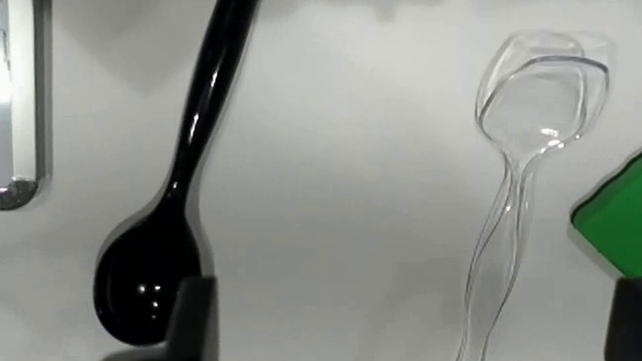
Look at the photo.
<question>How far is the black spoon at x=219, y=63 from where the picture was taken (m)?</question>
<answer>0.351 m</answer>
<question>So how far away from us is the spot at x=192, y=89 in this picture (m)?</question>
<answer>0.357 m</answer>
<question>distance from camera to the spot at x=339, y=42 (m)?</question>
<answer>0.365 m</answer>
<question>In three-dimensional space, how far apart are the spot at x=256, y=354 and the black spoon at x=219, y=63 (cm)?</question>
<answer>17.4 cm</answer>
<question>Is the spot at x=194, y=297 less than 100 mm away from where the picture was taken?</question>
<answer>no</answer>
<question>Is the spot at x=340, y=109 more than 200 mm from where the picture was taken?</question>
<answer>yes</answer>
